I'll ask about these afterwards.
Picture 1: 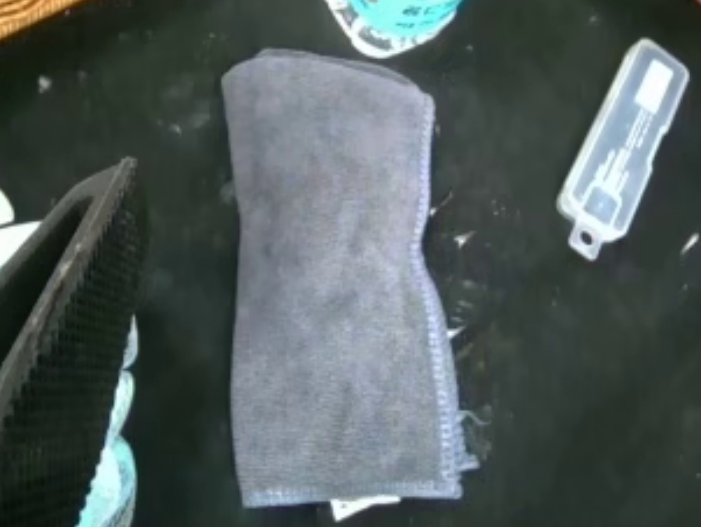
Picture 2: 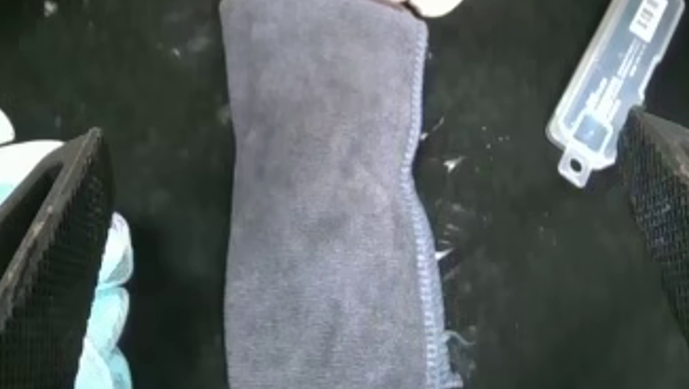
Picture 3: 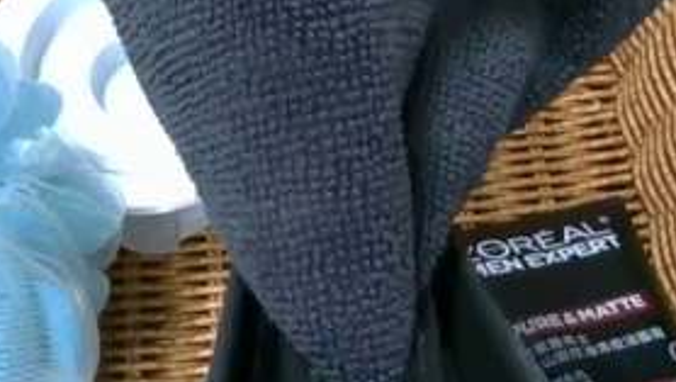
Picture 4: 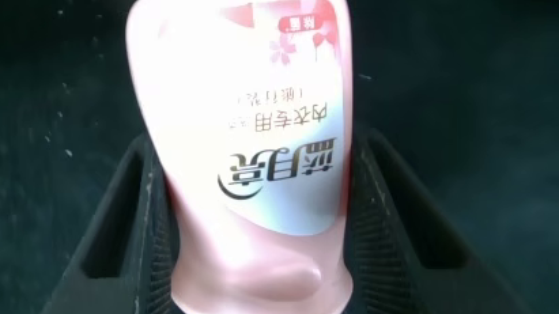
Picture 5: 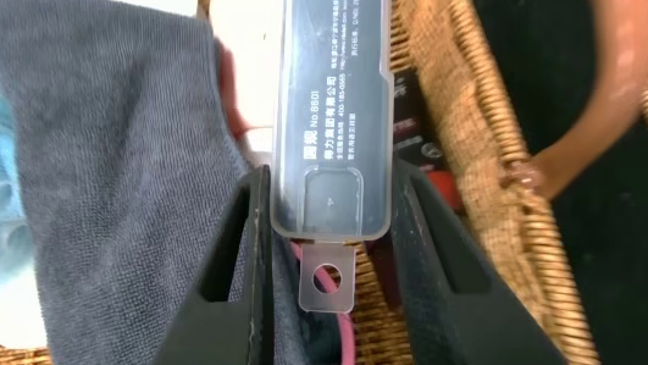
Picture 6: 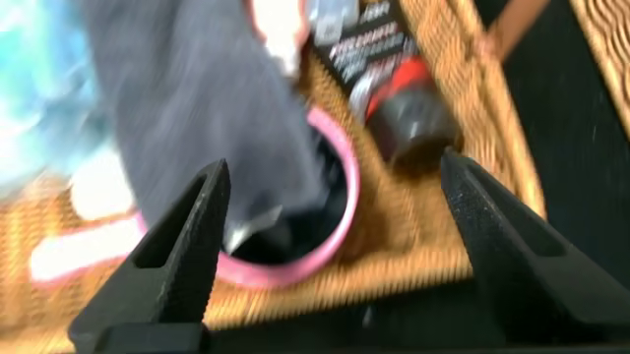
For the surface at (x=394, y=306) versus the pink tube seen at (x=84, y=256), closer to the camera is the pink tube seen at (x=84, y=256).
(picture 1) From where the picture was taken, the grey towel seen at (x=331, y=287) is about 29.4 cm away.
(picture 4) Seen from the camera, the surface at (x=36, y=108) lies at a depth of 11.7 cm.
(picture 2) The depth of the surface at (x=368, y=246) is 27.6 cm.
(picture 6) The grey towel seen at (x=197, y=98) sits 15.2 cm from the camera.
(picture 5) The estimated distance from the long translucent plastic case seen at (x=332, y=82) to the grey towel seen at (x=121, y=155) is 9.2 cm.
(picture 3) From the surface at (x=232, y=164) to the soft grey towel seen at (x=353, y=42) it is 1.8 cm.
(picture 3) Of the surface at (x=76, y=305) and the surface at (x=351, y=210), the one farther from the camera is the surface at (x=76, y=305).
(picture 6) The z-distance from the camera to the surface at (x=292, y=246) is 14.6 cm.
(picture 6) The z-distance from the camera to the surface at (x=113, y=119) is 14.7 cm.
